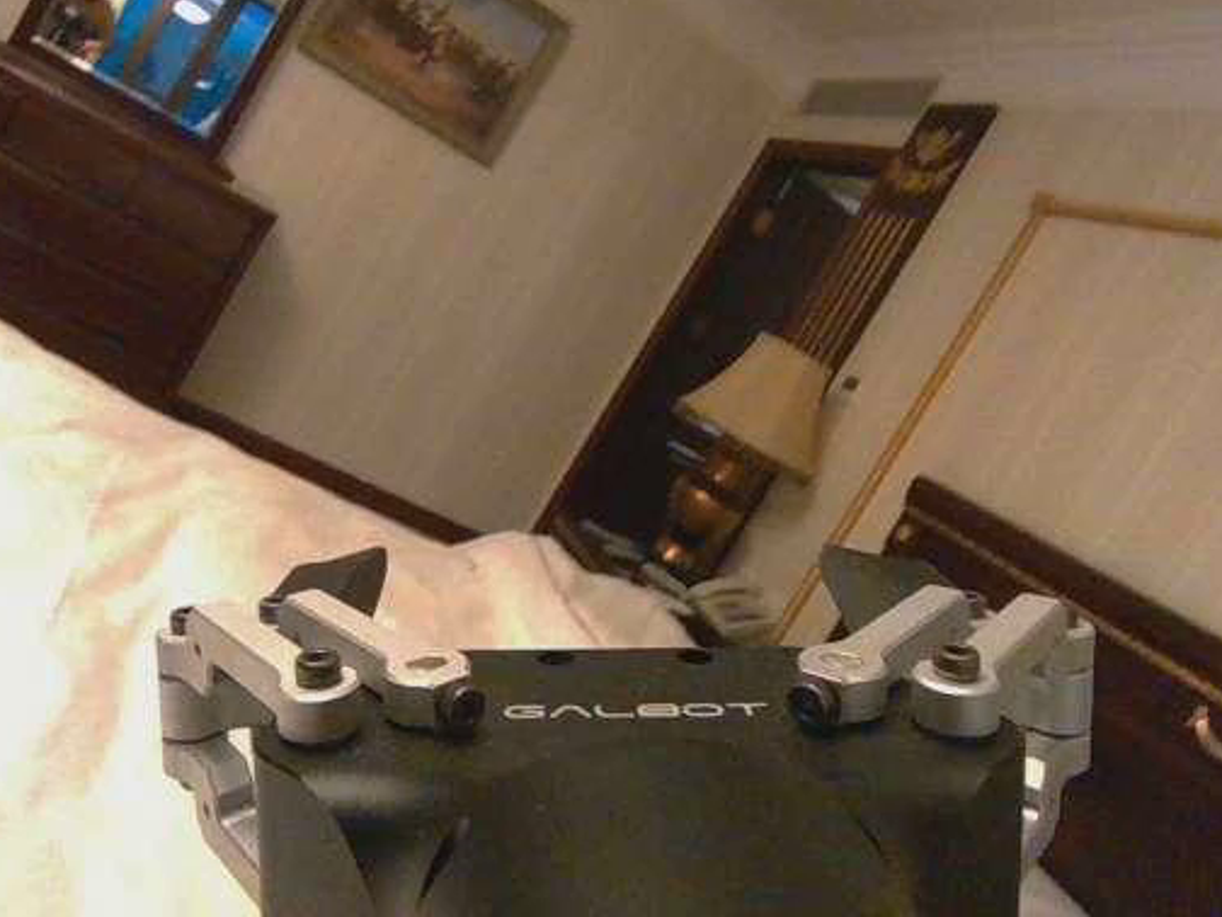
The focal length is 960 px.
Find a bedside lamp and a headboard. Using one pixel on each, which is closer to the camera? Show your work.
Bedside lamp: pixel (762, 401), depth ~ 253.6 cm
Headboard: pixel (1194, 813), depth ~ 152.4 cm
Comparison: 152.4 < 253.6
Answer: headboard
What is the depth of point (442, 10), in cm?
329.7
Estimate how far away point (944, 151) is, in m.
2.83
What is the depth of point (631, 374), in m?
3.74
